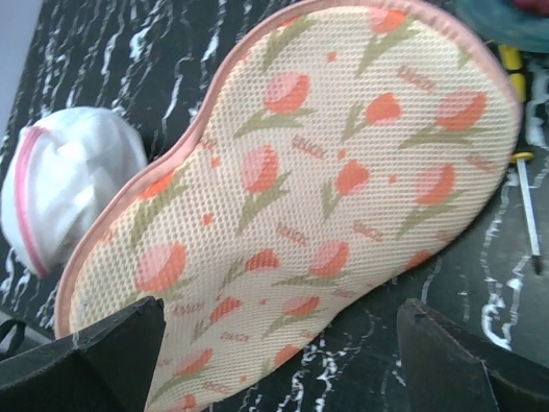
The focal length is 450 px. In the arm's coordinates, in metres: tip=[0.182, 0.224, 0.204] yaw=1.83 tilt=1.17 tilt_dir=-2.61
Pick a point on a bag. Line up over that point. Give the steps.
Bag: pixel (80, 155)
Spot straight below the gripper: (436, 331)
Error right in the image: about -0.280 m
Error up in the image: about 0.162 m
Image right, in the arm's axes = (cos(yaw), sin(yaw)) = (cos(1.83), sin(1.83)) = (-0.256, 0.967)
Image up, in the arm's axes = (-sin(yaw), cos(yaw)) = (-0.967, -0.256)
Move = error right * image right + error up * image up = -0.280 * (-0.256, 0.967) + 0.162 * (-0.967, -0.256) = (-0.085, -0.312) m
New position = tip + move = (0.182, 0.224) + (-0.085, -0.312) = (0.097, -0.088) m
Length of the move = sqrt((-0.085)^2 + (-0.312)^2) = 0.323 m
Lined up before the move (within 0.02 m)? 0.323 >= 0.02, so no
